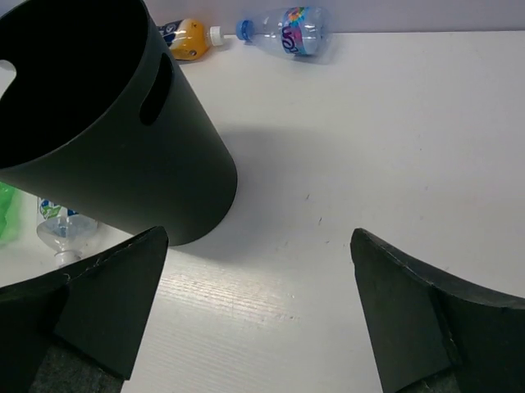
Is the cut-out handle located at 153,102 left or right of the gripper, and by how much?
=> left by 3.5 inches
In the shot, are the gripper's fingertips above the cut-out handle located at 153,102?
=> no
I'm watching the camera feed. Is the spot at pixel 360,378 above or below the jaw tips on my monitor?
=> below
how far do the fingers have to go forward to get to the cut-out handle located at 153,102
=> 5.6 inches
